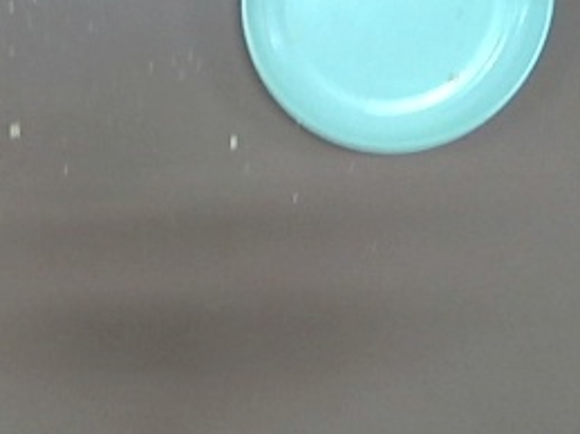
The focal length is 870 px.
Say the depth of the surface at 151,142. Measure in centimetres. A rough figure will do. Format: JSON
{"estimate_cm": 59}
Give the depth of the surface at 5,83 relative to the camera. Measure in centimetres. A rough figure will do. Format: JSON
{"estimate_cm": 57}
Tell me how far into the scene the surface at 48,61 sits, measured from the camera. Measure in centimetres. A rough figure will do. Format: JSON
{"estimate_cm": 57}
Please report the distance between the lens and the surface at 81,79. Measure in centimetres. A rough figure will do. Format: JSON
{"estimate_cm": 58}
